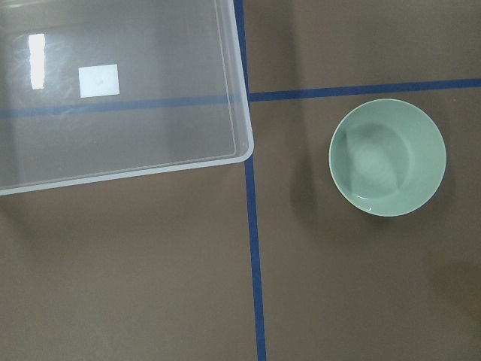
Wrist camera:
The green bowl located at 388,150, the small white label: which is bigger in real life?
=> the green bowl
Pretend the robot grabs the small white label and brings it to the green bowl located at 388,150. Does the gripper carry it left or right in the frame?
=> right
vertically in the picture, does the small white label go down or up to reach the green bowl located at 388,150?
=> down
